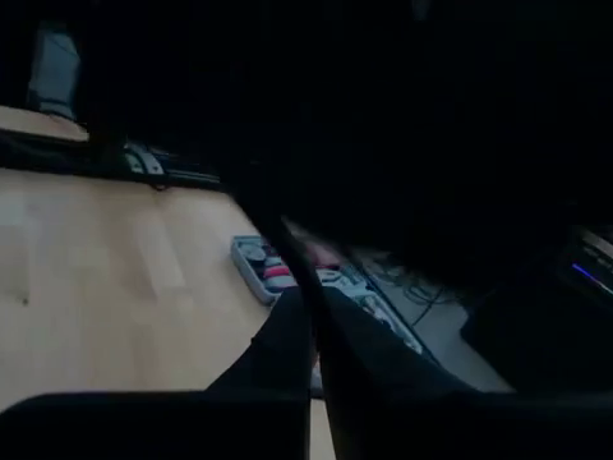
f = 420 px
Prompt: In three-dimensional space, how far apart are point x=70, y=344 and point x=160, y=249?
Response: 7.1 in

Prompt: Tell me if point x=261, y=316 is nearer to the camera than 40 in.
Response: yep

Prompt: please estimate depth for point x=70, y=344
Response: 14.6 in

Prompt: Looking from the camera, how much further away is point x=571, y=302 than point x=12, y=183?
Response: 57.9 in

